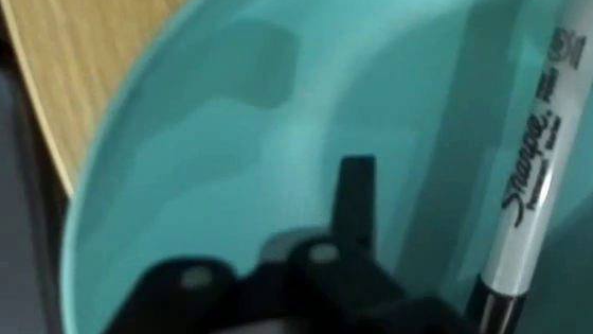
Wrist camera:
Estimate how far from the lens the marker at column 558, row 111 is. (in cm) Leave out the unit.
16.5
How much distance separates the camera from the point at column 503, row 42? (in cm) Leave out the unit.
17.8
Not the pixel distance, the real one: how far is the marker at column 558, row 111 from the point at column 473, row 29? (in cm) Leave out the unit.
2.8
